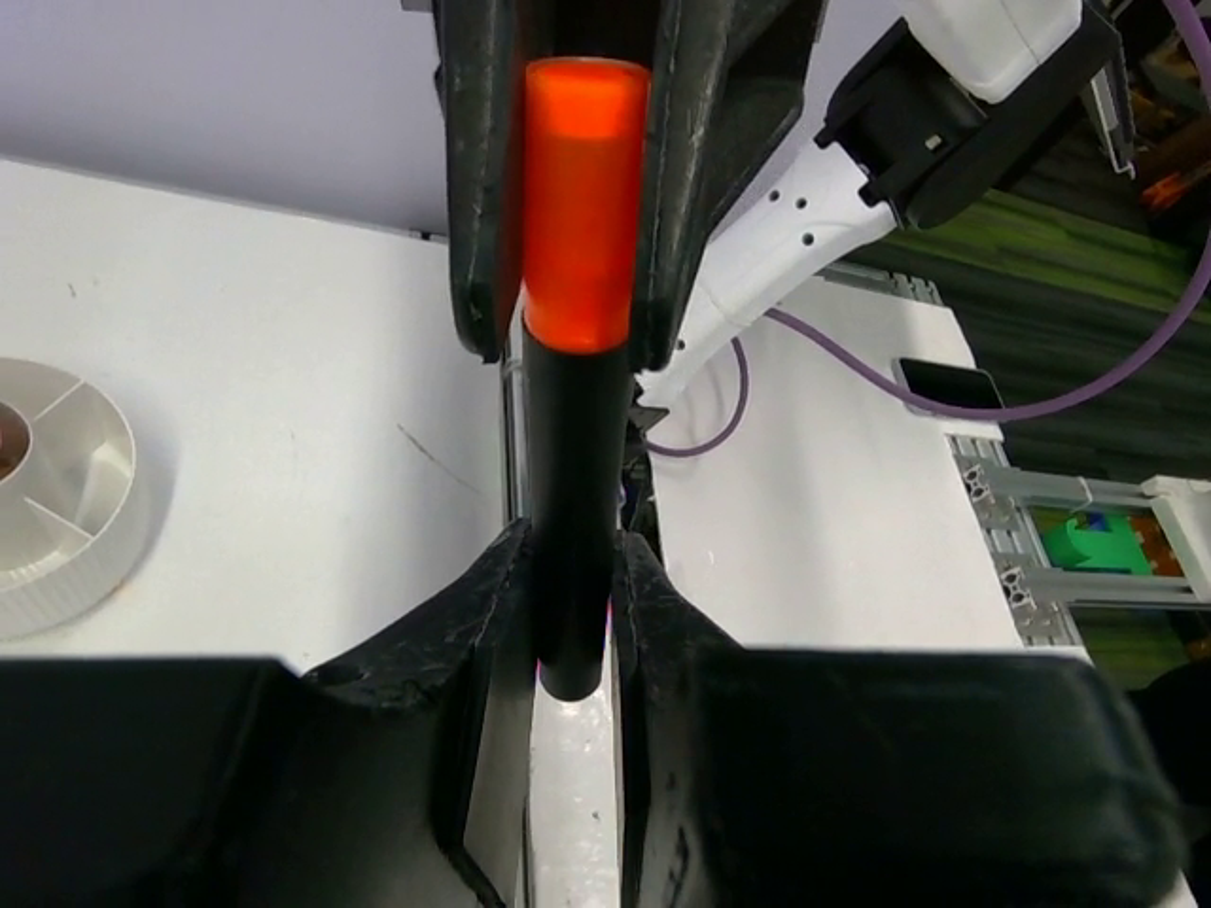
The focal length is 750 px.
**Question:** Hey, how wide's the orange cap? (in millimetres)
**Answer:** 14 millimetres.

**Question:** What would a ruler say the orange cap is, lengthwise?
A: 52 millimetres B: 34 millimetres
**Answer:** B

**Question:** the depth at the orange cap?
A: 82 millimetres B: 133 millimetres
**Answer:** A

